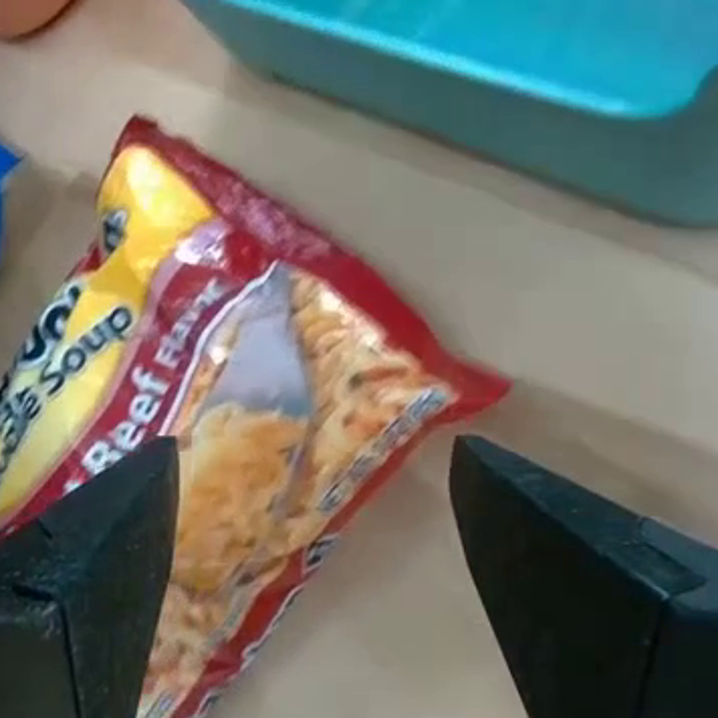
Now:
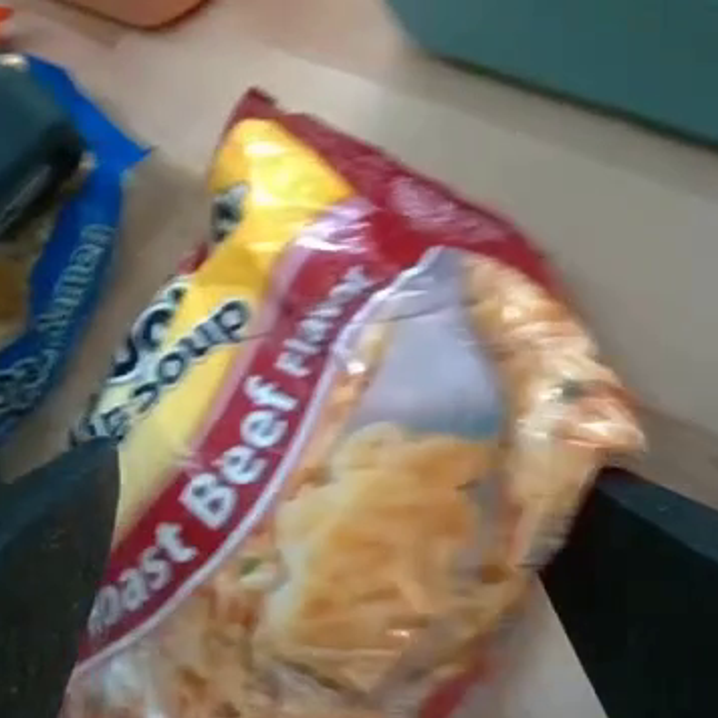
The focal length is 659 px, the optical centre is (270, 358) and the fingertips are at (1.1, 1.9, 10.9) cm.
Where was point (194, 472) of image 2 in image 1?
[93, 441]
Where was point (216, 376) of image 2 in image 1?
[110, 367]
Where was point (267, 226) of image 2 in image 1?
[146, 245]
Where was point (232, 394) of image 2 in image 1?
[122, 381]
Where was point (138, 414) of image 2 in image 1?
[48, 396]
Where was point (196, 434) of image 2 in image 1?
[95, 413]
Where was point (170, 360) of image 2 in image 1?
[73, 353]
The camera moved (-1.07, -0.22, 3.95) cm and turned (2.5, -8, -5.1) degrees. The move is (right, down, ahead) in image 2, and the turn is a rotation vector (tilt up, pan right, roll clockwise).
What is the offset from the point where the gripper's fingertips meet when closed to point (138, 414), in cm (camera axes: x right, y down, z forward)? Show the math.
Same point in image 1: (48, 396)
Lens distortion: small
Corrected for the turn = (48, 396) rotated by (-2.5, 8, 5.1) degrees = (142, 408)
Shift in y = 408 - 414 = -6 px, too small to triangulate
Estimated depth ~ 11.9 cm
Right of the camera = (x - centre x) * depth / focal length = (138 - 270) * 11.9 / 659 = -2.4 cm
Down from the camera = (y - centre y) * depth / focal length = (414 - 358) * 11.9 / 659 = 1.0 cm
From the fingertips = (right, down, depth) - fingertips = (-2.4, 1.0, 11.9) - (1.1, 1.9, 10.9) = (-3.5, -0.9, 1.0) cm
Between the fingers? maybe
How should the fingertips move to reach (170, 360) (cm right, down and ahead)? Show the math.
Same point in image 1: (73, 353)
Lens distortion: too large to triangulate
Estimated depth ~ 11.9 cm
Right of the camera = (x - centre x) * depth / focal length = (170 - 270) * 11.9 / 659 = -1.8 cm
Down from the camera = (y - centre y) * depth / focal length = (360 - 358) * 11.9 / 659 = 0.0 cm
From the fingertips = (right, down, depth) - fingertips = (-1.8, 0.0, 11.9) - (1.1, 1.9, 10.9) = (-2.9, -1.9, 1.0) cm
Between the fingers? no
